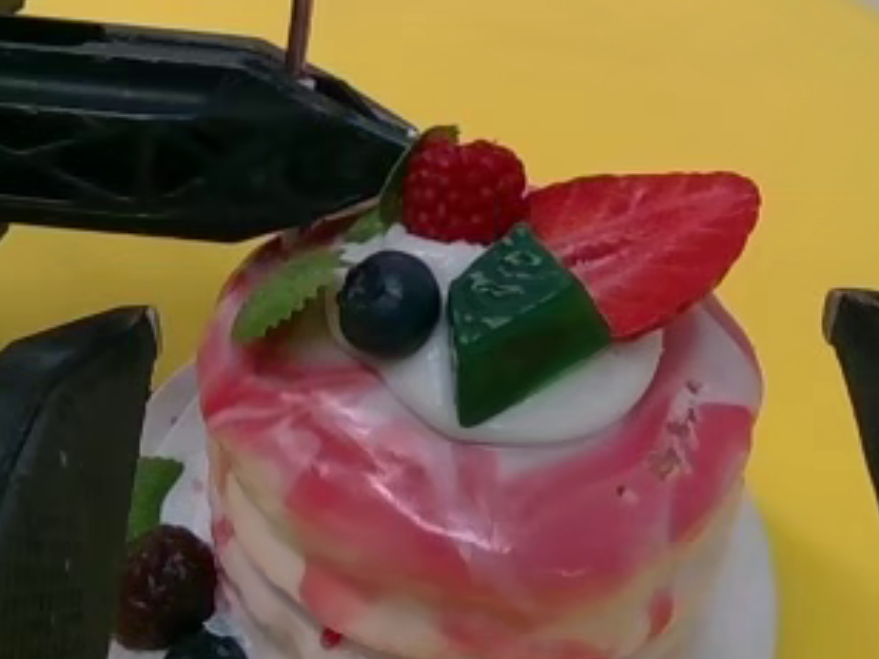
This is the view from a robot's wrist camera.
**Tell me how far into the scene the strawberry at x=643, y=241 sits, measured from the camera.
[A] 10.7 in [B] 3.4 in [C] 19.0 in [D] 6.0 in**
D

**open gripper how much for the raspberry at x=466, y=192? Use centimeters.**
1.8 cm

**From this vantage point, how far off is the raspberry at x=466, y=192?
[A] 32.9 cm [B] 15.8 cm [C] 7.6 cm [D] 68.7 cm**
B

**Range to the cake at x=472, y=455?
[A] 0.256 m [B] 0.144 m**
B

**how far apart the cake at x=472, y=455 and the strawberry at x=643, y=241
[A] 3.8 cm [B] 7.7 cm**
A

